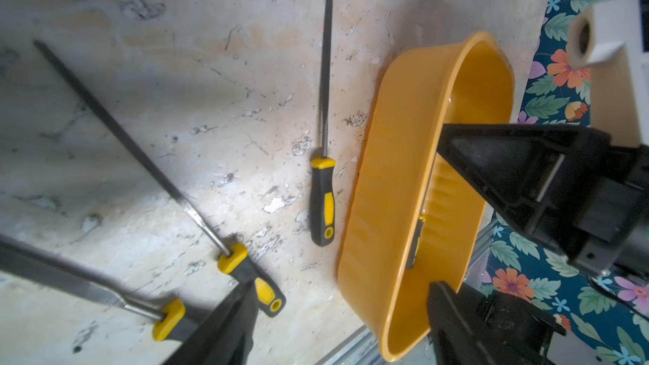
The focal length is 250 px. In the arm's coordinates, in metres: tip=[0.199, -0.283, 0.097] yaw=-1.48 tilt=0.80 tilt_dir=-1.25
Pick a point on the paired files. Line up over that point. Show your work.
Paired files: pixel (236, 260)
Where the gripper would land: (248, 210)
Offset right in the image: about -0.014 m
Offset up in the image: about -0.021 m
Image right, in the arm's axes = (cos(yaw), sin(yaw)) = (cos(-1.48), sin(-1.48)) = (0.091, -0.996)
Image up, in the arm's axes = (-sin(yaw), cos(yaw)) = (0.996, 0.091)
Move = offset right * image right + offset up * image up = -0.014 * (0.091, -0.996) + (-0.021) * (0.996, 0.091) = (-0.022, 0.012) m
New position = tip + move = (0.199, -0.283) + (-0.022, 0.012) = (0.177, -0.271) m
Length of the move = sqrt((-0.022)^2 + 0.012^2) = 0.025 m
Lined up to begin with (within 0.02 m)? 0.025 >= 0.02, so no
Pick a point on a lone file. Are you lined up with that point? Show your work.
Lone file: pixel (323, 198)
Where the gripper would land: (248, 210)
Offset right in the image: about 0.046 m
Offset up in the image: about -0.004 m
Image right, in the arm's axes = (cos(yaw), sin(yaw)) = (cos(-1.48), sin(-1.48)) = (0.091, -0.996)
Image up, in the arm's axes = (-sin(yaw), cos(yaw)) = (0.996, 0.091)
Move = offset right * image right + offset up * image up = 0.046 * (0.091, -0.996) + (-0.004) * (0.996, 0.091) = (0.000, -0.046) m
New position = tip + move = (0.199, -0.283) + (0.000, -0.046) = (0.199, -0.329) m
Length of the move = sqrt(0.000^2 + (-0.046)^2) = 0.046 m
Lined up (within 0.02 m)? 0.046 >= 0.02, so no
